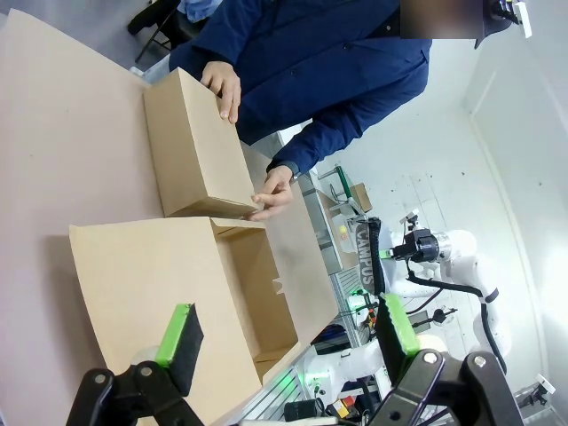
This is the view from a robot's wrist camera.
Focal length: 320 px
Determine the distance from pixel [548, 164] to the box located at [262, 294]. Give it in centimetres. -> 314.6cm
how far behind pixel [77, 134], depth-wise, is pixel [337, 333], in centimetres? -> 185.0cm
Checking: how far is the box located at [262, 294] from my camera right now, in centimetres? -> 59.2cm
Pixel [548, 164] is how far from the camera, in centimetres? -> 230.1cm
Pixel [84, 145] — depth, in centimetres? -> 35.2cm
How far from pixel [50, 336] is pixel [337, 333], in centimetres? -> 217.4cm
